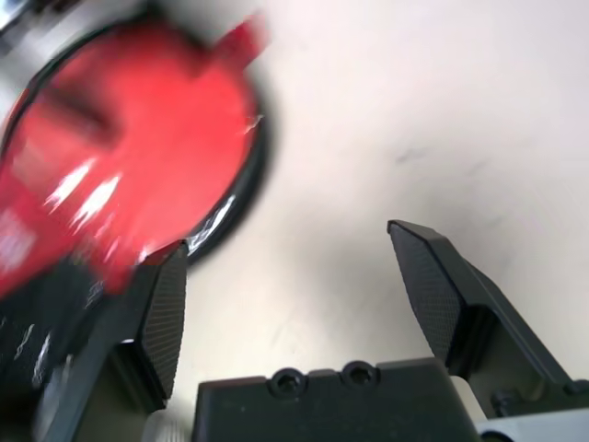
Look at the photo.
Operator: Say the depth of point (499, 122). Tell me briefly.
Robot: Point (499, 122) sits about 9.9 inches away.
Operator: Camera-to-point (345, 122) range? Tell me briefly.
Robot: Its depth is about 10.6 inches.
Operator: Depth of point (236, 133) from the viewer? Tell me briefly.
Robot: I'd say 10.7 inches.
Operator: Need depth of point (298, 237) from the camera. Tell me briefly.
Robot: The camera is 10.7 inches from point (298, 237).
